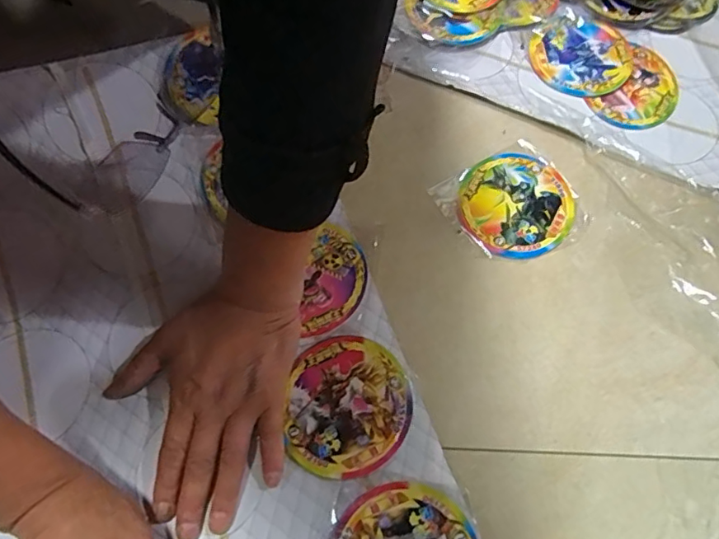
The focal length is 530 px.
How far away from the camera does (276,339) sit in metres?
0.389

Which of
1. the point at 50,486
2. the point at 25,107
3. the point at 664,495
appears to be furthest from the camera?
the point at 25,107

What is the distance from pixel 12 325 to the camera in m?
0.425

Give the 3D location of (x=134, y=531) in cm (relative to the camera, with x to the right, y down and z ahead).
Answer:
(-13.2, 15.5, 33.0)

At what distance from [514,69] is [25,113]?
1.401 ft

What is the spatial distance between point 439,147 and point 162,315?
0.272 metres

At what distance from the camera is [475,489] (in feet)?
1.209

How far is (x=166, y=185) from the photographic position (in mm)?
453

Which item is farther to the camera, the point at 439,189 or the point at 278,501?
the point at 439,189

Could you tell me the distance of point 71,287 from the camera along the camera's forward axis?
1.422 feet

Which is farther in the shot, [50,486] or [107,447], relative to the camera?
[107,447]

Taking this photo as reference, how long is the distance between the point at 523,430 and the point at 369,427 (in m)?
0.112

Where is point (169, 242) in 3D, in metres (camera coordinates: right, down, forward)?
(-0.153, -0.022, 0.443)

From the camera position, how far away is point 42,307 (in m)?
0.428

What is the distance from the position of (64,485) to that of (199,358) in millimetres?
102

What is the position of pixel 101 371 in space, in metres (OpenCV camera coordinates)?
(-0.190, 0.075, 0.411)

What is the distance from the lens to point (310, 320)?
16.35 inches

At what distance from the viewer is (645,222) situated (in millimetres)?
435

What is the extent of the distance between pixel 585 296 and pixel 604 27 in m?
0.282

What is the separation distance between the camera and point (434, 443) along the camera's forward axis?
0.377 metres

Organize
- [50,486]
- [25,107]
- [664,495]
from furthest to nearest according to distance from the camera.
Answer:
[25,107], [664,495], [50,486]

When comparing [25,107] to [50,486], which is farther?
[25,107]

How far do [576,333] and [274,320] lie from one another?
23.1 centimetres
